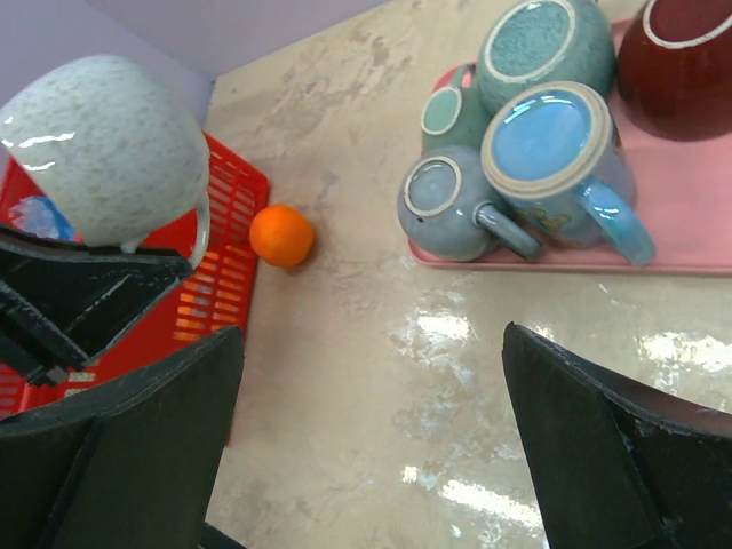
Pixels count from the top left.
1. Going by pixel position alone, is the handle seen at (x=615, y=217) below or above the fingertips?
The handle seen at (x=615, y=217) appears above the fingertips in the photo.
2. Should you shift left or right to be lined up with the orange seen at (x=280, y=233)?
I'd say left.
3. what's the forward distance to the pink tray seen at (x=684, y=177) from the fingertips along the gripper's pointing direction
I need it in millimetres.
About 192 mm along the axis.
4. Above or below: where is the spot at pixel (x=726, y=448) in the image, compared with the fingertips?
The spot at pixel (x=726, y=448) appears below the fingertips in the image.
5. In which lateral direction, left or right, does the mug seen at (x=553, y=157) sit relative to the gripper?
Easy: right.
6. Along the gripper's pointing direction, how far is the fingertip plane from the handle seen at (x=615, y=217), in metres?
0.120 m forward.
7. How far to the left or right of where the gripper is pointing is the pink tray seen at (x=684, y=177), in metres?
Probably 0.233 m right.
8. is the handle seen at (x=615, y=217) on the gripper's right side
Yes.
